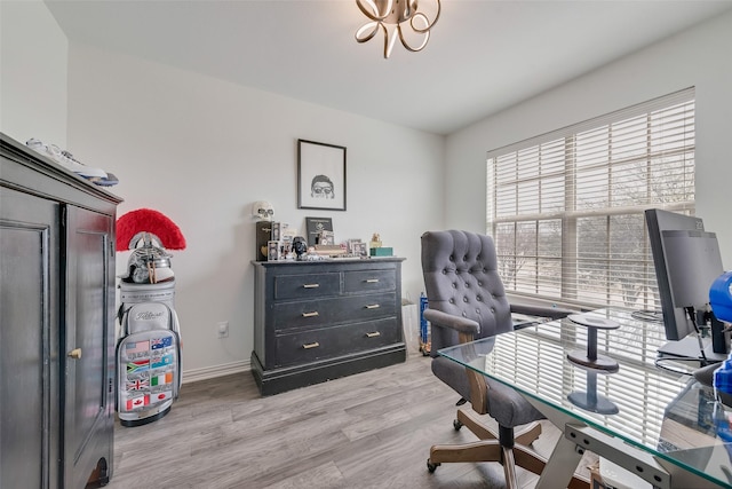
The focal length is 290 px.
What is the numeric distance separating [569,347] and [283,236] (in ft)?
7.11

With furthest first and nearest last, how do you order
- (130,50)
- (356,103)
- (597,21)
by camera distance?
(356,103) > (130,50) > (597,21)

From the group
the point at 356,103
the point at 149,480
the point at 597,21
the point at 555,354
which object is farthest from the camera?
the point at 356,103

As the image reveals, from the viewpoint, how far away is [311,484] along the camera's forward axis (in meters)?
1.34

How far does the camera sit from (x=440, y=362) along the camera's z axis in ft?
4.71

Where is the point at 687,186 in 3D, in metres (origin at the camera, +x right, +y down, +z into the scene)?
(2.14, -0.39, 1.91)

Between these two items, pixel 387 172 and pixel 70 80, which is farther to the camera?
pixel 387 172

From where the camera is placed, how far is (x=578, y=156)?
2.47 meters

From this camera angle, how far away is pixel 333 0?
1623 millimetres

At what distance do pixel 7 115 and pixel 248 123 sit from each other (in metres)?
1.45

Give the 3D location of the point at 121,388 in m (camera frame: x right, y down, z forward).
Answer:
(-1.48, 0.87, 1.73)

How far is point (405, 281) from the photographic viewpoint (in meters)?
3.49

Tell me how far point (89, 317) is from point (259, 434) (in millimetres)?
1132

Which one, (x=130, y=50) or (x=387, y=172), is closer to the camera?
(x=130, y=50)

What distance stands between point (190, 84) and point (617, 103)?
11.1 ft

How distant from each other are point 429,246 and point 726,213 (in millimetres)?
1805

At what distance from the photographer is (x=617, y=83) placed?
2186 mm

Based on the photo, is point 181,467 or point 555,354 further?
point 181,467

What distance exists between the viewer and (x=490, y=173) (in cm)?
321

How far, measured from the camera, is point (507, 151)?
3.01m

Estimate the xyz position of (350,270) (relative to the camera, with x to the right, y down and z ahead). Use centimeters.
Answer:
(-14, 23, 253)

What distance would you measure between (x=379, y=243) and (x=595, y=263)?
188 centimetres

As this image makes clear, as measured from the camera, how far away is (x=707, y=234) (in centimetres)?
112
